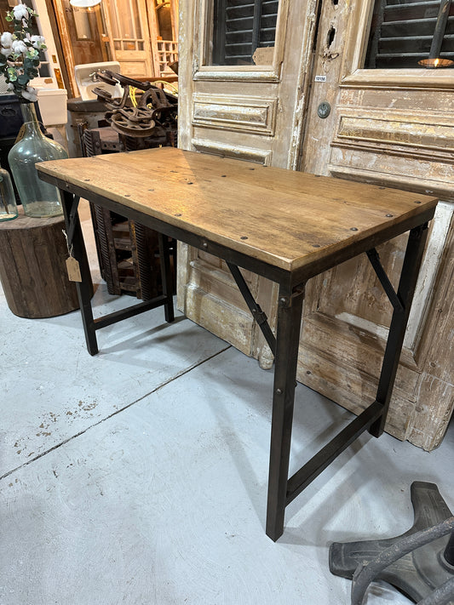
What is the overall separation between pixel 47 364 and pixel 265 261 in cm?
149

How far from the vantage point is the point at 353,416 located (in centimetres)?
163

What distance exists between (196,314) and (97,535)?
122cm

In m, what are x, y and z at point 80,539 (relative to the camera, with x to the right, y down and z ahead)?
(-0.42, 0.69, 1.17)

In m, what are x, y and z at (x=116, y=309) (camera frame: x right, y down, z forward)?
(-0.65, 0.04, 2.38)

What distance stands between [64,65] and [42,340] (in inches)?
262

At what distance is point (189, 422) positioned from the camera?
1586 millimetres

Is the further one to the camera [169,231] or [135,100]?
[135,100]

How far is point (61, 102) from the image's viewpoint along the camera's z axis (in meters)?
4.97

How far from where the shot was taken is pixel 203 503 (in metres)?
1.27

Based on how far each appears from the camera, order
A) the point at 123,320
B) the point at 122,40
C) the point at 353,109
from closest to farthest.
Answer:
the point at 353,109
the point at 123,320
the point at 122,40

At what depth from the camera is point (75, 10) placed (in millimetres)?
6789

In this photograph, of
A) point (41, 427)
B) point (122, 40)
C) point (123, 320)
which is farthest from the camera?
point (122, 40)

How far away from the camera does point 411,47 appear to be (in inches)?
47.5

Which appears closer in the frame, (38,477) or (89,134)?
(38,477)

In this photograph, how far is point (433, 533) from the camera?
0.81 metres

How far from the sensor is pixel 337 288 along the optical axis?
1563 mm

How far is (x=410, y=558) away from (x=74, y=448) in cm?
112

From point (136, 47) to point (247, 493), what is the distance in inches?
317

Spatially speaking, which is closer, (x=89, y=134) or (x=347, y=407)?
(x=347, y=407)

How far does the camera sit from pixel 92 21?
6.99 metres

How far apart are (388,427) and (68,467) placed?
117 centimetres

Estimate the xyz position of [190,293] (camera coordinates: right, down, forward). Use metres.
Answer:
(-0.20, -0.05, 2.20)
